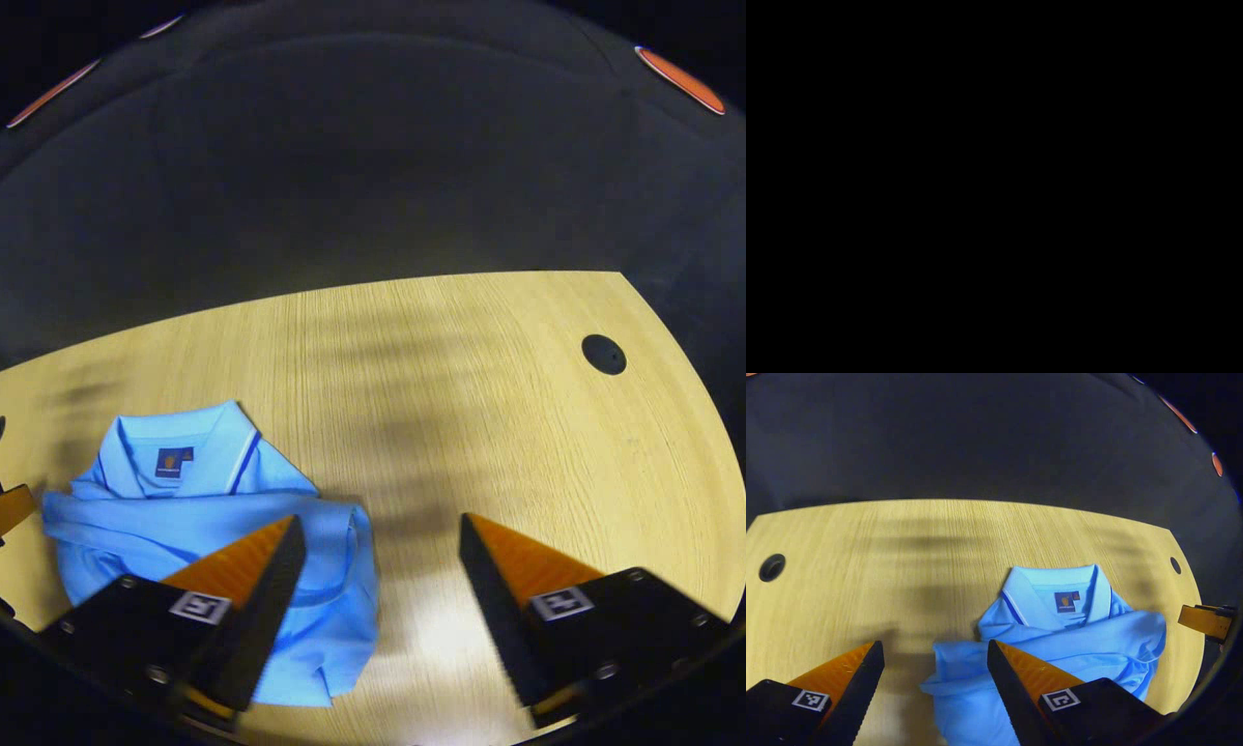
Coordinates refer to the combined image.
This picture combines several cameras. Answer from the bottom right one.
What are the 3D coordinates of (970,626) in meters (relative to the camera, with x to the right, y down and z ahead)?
(-0.026, 0.090, 0.234)

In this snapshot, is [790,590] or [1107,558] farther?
[1107,558]

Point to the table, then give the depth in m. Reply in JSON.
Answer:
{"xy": [832, 543], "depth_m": 0.258}

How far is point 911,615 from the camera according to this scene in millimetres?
225

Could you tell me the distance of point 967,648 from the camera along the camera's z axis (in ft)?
0.691

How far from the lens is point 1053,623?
0.253 meters

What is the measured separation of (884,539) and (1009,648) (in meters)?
0.261

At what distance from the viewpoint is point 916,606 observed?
23.3cm

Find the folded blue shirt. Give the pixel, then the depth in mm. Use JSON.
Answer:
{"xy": [1072, 641], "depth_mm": 234}

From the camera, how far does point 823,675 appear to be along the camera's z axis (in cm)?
6.3

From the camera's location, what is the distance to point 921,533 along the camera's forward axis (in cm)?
30.7

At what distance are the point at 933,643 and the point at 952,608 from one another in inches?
2.16

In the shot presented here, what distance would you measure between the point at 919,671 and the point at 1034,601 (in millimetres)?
171

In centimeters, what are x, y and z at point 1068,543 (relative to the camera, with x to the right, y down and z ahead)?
(13.5, -3.1, 35.7)

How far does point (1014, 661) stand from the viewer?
0.112 metres

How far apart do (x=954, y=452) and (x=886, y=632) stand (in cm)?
29.4

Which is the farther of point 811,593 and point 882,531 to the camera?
point 882,531

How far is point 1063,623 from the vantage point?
261 mm

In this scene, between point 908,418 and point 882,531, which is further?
point 882,531
